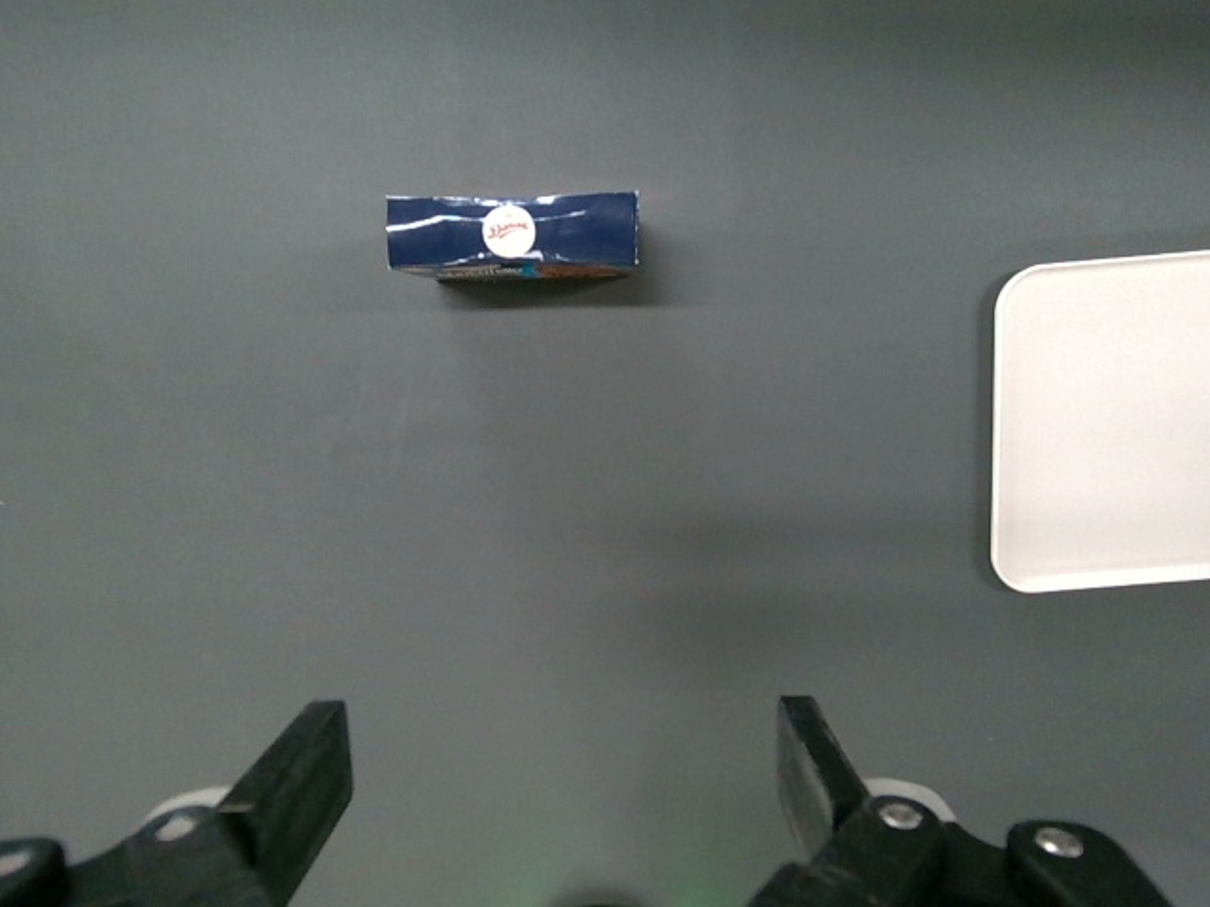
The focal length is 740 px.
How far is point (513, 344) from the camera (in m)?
0.56
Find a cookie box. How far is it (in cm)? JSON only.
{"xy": [513, 235], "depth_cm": 44.3}
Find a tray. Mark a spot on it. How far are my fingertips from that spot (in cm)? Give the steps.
Where the fingertips would meet: pixel (555, 698), depth: about 16.3 cm
Tray: pixel (1118, 414), depth: about 57.8 cm
Ahead = object depth - fingertip depth = 57.8 - 16.3 = 41.5 cm
Right of the fingertips: about 41.6 cm
Down from the fingertips: about -9.1 cm
Straight-line distance = sqrt(ahead^2 + right^2 + down^2) = sqrt(41.5^2 + 41.6^2 + (-9.1)^2) = 59.5 cm
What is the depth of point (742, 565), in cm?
60.1
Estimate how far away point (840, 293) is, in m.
0.56
